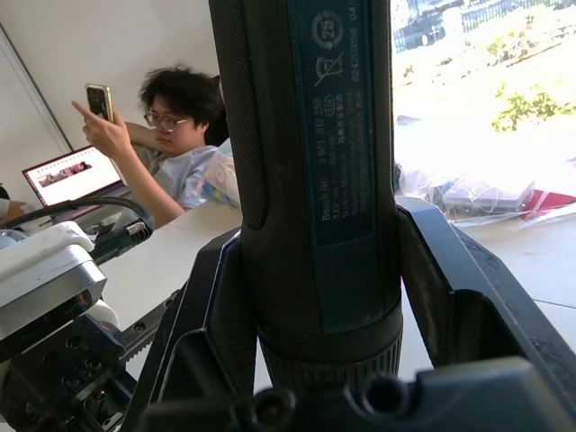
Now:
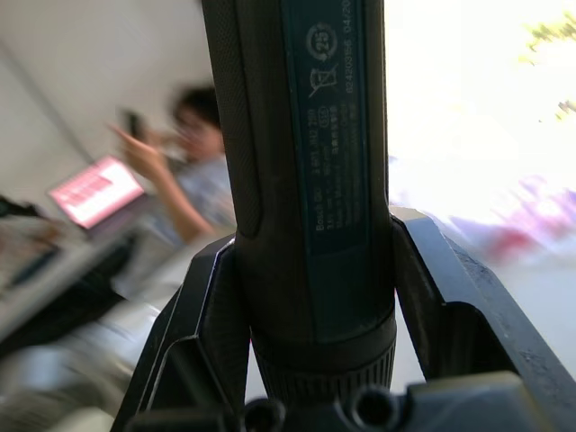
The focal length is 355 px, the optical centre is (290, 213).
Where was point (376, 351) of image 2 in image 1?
on the gripper
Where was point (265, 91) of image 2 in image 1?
on the gripper
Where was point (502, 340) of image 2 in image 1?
on the gripper
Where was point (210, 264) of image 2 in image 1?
on the gripper
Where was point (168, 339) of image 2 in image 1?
on the gripper
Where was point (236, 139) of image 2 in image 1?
on the gripper
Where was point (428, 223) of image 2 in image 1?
on the gripper
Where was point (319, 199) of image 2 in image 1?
moved
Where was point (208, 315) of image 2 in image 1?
on the gripper
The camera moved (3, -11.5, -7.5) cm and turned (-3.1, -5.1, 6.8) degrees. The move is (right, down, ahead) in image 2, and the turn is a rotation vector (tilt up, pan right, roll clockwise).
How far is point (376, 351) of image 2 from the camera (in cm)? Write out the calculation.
In image 1: it moves with the camera, so can't triangulate
Depth by eye ~ 8.1 cm
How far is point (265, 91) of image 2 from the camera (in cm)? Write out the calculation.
In image 1: it moves with the camera, so can't triangulate
Depth by eye ~ 6.0 cm
